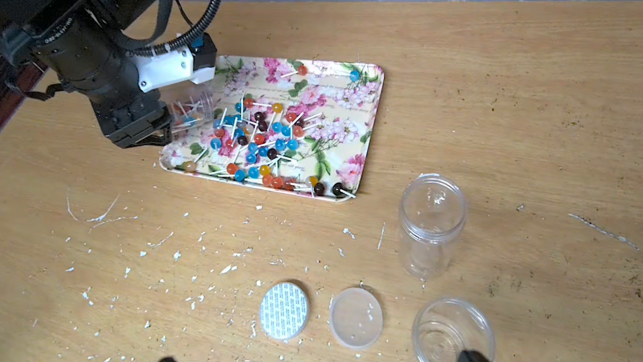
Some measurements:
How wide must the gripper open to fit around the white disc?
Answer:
5.4cm
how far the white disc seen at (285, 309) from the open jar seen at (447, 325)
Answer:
16.5cm
